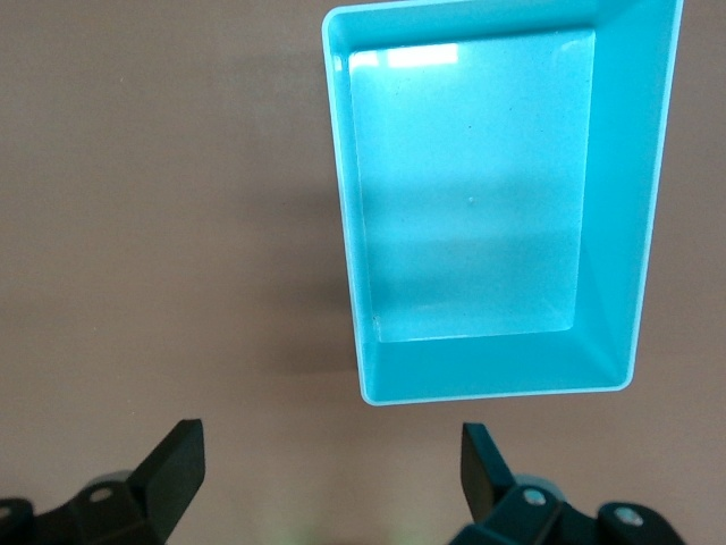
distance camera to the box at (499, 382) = 402 mm
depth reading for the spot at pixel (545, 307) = 469 mm
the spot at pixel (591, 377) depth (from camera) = 396 mm
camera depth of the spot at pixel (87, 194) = 445 mm
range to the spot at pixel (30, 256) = 468 mm
